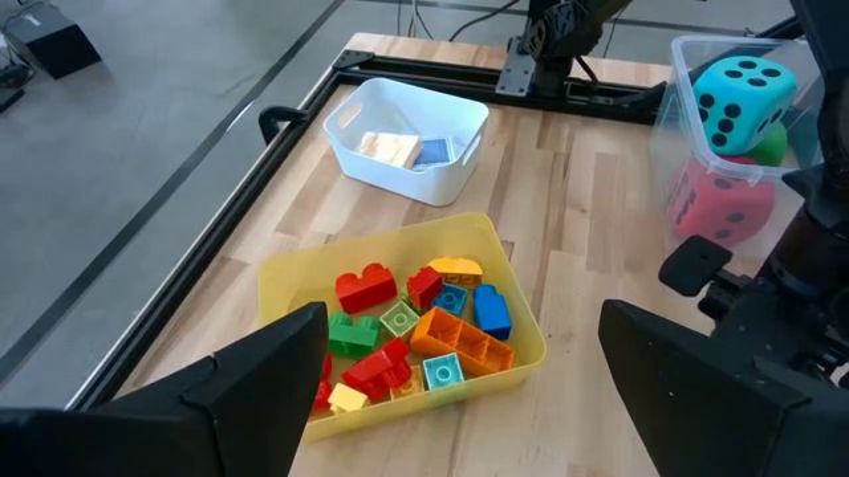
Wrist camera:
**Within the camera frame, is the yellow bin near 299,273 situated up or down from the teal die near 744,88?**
down

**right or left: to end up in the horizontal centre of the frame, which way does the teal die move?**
left

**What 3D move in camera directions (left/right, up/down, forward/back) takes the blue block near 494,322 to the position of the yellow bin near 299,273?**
left 0.21 m, up 0.05 m and forward 0.05 m

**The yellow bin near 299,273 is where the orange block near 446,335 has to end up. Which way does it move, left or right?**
left

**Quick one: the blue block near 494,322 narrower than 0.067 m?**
yes

